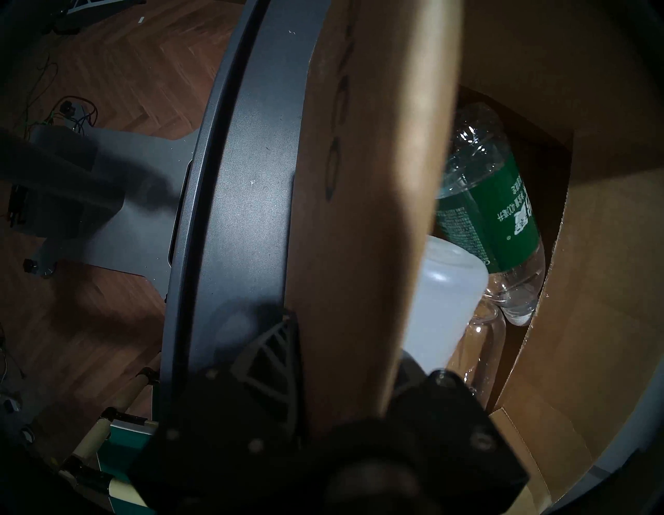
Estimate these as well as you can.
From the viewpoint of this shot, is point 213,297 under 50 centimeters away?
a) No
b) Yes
b) Yes
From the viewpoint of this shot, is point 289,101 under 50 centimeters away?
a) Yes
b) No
a) Yes
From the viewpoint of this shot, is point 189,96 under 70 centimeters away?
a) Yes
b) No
b) No
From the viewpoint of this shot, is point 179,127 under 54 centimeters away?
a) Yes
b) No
b) No
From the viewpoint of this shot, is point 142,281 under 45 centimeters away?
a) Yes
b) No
b) No
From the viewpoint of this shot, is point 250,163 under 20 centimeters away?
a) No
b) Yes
a) No
